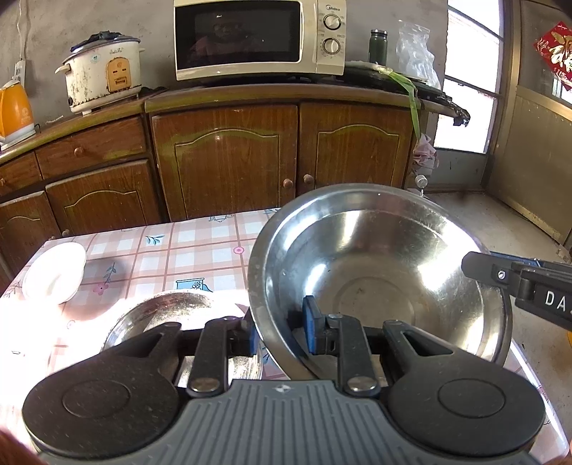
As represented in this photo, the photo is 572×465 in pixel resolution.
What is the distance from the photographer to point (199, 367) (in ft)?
0.22

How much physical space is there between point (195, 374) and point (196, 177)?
67.7 centimetres

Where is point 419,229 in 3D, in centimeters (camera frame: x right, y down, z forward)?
(10.4, -1.1, 18.5)

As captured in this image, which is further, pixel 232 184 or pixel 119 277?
pixel 232 184

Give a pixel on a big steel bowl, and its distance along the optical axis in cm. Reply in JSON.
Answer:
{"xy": [379, 275], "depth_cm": 18.7}

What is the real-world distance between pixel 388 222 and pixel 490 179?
2.33 metres

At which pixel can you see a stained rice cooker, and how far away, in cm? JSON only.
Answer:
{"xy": [104, 73], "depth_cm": 53.5}

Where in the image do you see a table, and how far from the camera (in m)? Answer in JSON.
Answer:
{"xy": [200, 247], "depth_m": 0.483}

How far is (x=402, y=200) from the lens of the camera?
0.610 feet

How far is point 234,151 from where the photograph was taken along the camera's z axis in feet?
2.15

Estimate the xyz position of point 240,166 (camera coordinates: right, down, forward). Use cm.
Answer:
(-11.8, -20.6, 68.1)

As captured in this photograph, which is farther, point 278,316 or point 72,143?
point 72,143

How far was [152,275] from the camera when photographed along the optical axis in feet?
1.38

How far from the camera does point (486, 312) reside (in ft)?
0.43

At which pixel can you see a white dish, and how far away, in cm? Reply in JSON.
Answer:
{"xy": [55, 272], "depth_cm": 37.5}

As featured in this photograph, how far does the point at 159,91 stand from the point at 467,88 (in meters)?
1.92

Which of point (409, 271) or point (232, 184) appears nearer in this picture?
point (409, 271)

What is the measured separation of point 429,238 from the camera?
0.18 m

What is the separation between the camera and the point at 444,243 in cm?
17.5

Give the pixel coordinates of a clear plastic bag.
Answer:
(415, 57)

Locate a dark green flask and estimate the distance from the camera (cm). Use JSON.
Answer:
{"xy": [378, 47], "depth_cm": 72.8}

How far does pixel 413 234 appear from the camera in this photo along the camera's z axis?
187 mm

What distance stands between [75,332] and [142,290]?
14.2 centimetres
